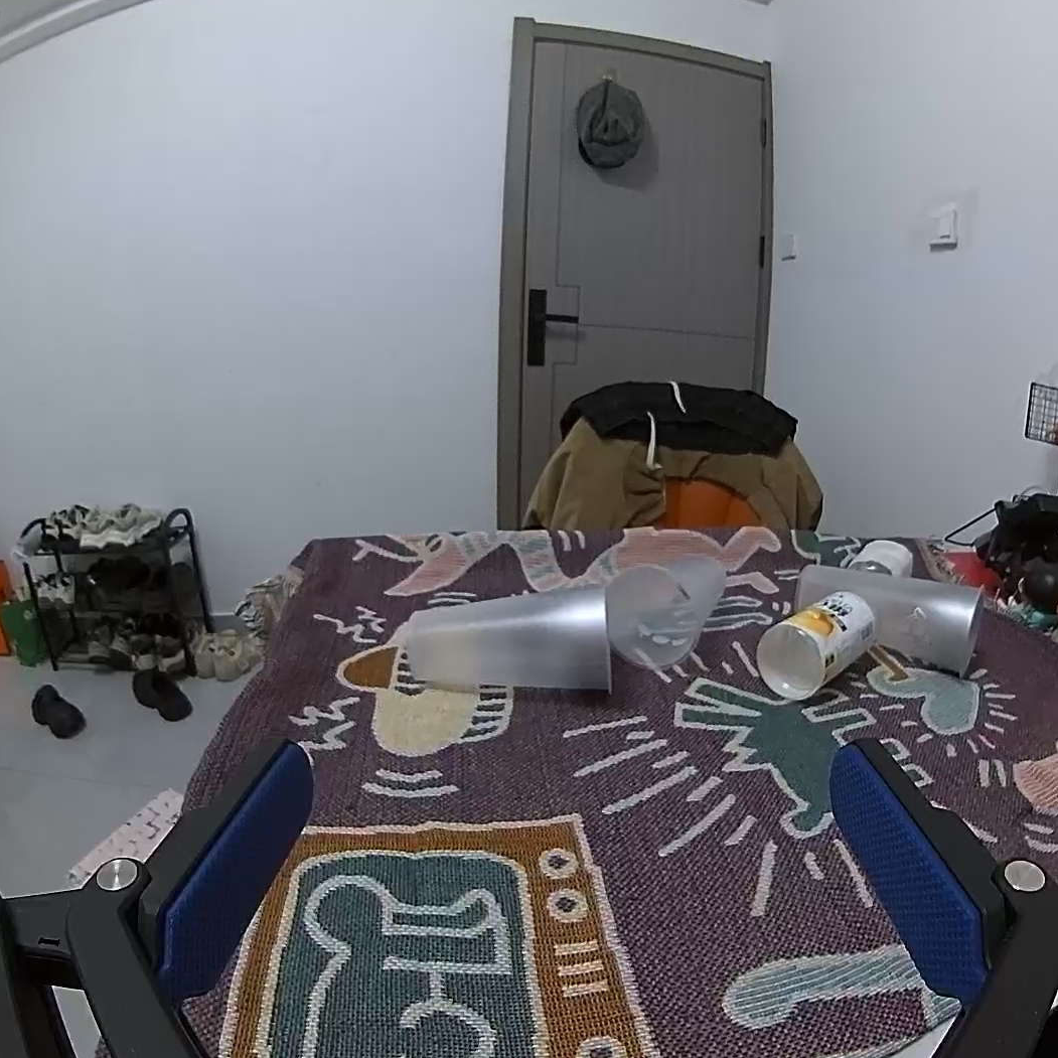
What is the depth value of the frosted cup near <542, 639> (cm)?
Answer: Roughly 44.1cm
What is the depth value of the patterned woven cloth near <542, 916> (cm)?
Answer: Roughly 27.1cm
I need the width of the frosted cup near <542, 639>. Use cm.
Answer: Roughly 6.5cm
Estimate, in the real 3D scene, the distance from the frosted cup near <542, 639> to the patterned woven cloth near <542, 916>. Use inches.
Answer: Roughly 8.2in
